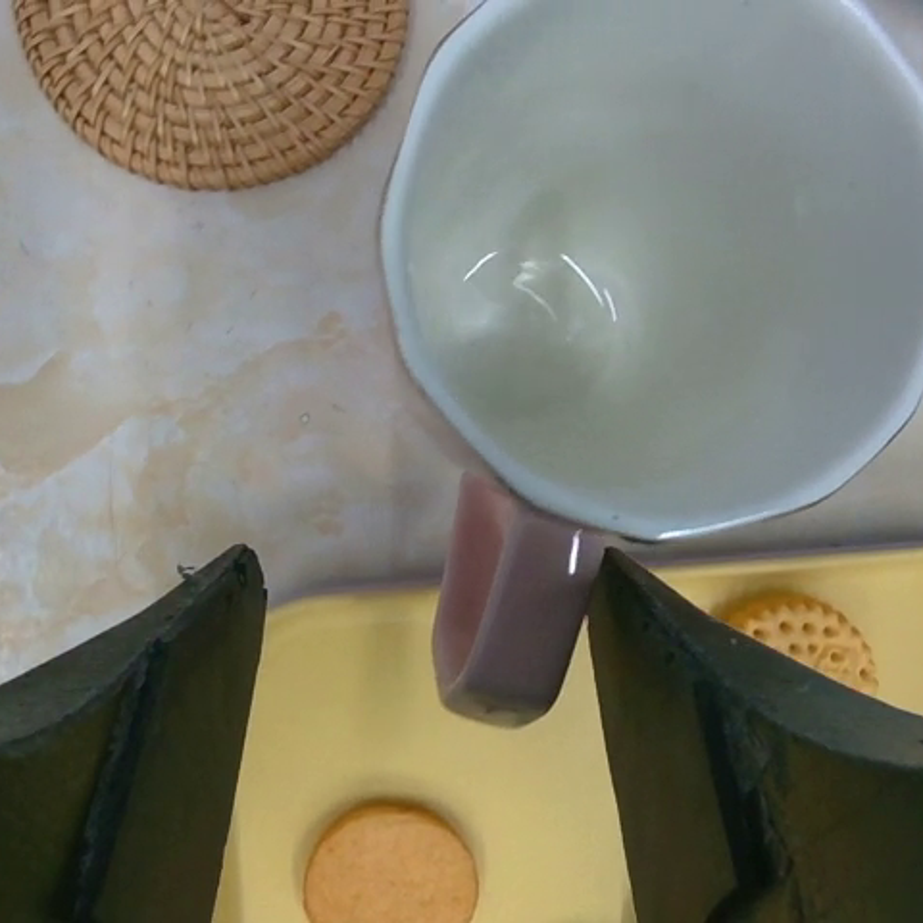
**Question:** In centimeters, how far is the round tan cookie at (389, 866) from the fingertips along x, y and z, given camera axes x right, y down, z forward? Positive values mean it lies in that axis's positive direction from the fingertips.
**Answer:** -0.8, 8.1, 5.7

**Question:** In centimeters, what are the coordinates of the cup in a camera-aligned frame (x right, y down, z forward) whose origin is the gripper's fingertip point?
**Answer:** 4.7, -5.9, 7.5

